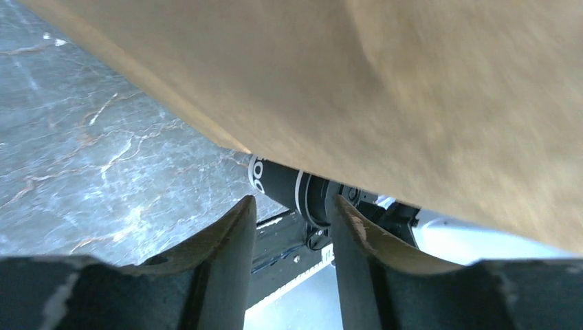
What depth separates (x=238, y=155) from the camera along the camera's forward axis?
35.1 centimetres

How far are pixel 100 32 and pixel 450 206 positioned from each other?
0.701 feet

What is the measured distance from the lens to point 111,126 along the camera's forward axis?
0.823 feet

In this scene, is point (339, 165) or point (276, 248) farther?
point (276, 248)

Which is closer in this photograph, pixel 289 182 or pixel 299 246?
pixel 289 182

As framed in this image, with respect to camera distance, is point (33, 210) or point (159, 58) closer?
point (159, 58)

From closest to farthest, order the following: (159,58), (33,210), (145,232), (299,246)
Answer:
(159,58) < (33,210) < (145,232) < (299,246)

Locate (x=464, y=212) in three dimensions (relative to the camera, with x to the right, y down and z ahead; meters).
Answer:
(0.076, 0.021, 0.134)

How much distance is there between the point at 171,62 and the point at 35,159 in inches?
5.97

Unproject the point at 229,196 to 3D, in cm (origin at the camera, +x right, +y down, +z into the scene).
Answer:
(-7.8, 3.6, 35.2)

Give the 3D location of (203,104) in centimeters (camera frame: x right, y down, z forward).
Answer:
(-6.3, -4.2, 20.2)

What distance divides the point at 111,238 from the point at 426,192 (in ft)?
0.880

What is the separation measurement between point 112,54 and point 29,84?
0.214 ft

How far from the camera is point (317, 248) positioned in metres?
0.482

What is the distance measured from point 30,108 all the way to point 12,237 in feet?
0.316

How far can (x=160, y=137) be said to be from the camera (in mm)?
282

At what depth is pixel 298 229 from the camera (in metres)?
0.451

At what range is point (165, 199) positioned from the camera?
0.973 feet

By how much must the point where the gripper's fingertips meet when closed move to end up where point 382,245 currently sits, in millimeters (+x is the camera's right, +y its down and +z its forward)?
(27, 4, -64)

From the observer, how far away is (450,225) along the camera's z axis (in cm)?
37.0

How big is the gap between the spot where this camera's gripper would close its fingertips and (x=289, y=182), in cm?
14.7

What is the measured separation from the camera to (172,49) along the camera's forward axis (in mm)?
139

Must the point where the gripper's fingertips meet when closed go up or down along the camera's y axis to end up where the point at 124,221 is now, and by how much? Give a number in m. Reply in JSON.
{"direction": "down", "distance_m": 0.032}

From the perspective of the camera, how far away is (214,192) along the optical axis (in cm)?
33.5

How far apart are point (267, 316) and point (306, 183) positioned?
0.260m

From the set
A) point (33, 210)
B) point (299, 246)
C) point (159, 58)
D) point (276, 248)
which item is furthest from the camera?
point (299, 246)

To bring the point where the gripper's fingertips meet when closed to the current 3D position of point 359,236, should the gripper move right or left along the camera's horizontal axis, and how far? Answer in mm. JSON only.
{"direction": "right", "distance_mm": 22}
